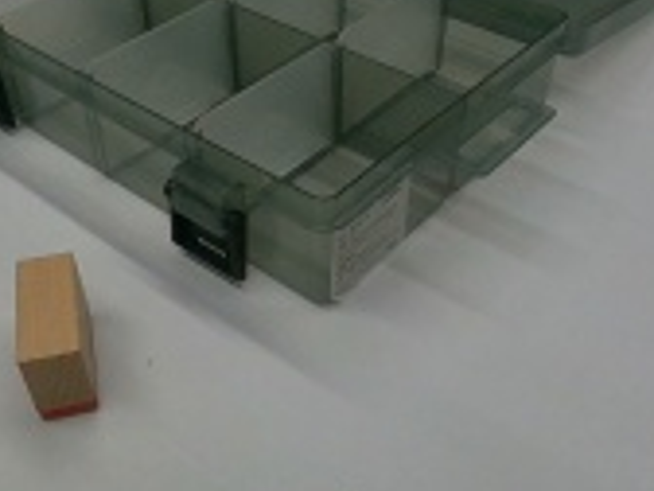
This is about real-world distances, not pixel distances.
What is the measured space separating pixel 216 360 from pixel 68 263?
0.047 m

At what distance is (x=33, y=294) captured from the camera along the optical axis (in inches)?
8.22

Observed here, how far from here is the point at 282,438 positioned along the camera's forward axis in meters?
0.208

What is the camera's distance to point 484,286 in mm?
248

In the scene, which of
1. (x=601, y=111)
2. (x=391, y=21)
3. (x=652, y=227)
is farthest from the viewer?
(x=601, y=111)

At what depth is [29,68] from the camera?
0.271 m

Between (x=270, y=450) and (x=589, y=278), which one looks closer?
(x=270, y=450)

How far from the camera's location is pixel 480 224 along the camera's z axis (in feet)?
0.879

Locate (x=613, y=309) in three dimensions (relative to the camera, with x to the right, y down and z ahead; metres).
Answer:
(0.080, 0.018, 0.242)

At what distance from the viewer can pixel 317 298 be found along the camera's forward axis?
0.238m

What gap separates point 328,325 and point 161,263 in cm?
5.5

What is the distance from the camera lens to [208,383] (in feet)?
0.721

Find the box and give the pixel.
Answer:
(282, 64)

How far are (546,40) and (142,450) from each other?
0.579ft

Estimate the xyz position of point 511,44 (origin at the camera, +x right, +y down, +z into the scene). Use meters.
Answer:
(0.068, -0.074, 0.313)

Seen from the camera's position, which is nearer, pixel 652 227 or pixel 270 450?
pixel 270 450

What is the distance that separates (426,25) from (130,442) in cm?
18.3

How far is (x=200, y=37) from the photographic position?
0.940 feet
